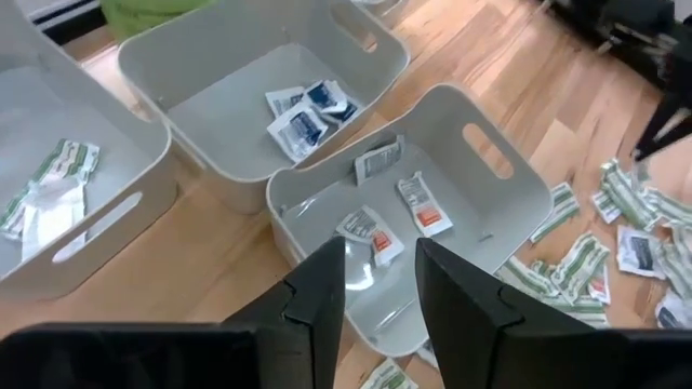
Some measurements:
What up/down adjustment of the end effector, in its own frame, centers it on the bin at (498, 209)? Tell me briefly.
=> It's 2.5 inches down in the gripper's frame.
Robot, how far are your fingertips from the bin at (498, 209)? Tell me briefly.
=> 9.6 inches, roughly.
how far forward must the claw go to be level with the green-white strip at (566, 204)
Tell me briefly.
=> 10.2 inches or so.
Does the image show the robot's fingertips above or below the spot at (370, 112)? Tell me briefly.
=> In the image, the robot's fingertips are below the spot at (370, 112).
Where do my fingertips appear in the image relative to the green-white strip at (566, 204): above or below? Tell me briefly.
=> In the image, the fingertips are below the green-white strip at (566, 204).
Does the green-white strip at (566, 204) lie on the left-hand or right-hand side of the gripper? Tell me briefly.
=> Right for the green-white strip at (566, 204).
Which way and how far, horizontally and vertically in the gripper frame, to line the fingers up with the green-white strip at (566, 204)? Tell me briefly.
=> It's 8.9 inches right and 3.2 inches down.
